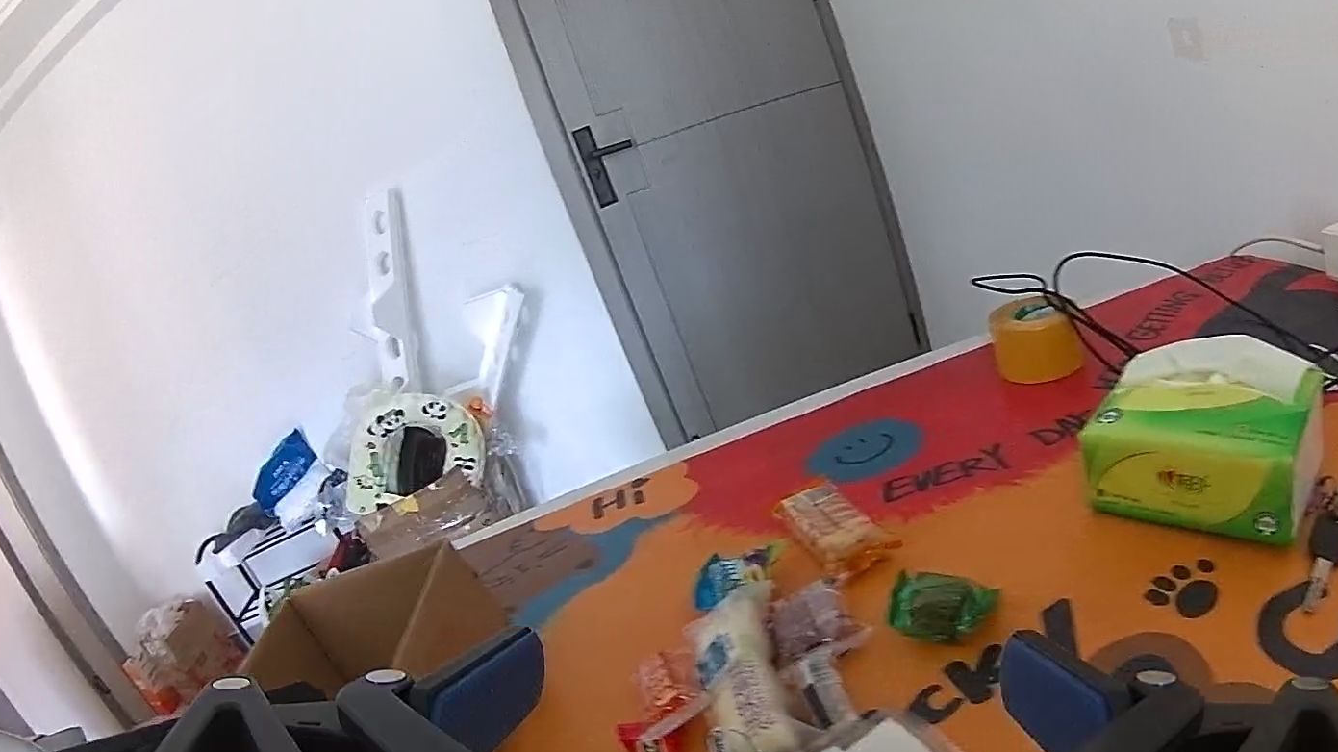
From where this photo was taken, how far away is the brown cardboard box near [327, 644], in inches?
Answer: about 17.5 inches
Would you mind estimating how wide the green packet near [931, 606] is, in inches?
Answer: about 1.3 inches
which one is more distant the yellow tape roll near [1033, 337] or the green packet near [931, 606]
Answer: the yellow tape roll
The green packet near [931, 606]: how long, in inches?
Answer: about 2.0 inches
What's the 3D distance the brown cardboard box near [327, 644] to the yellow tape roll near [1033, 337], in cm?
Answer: about 60.0 centimetres
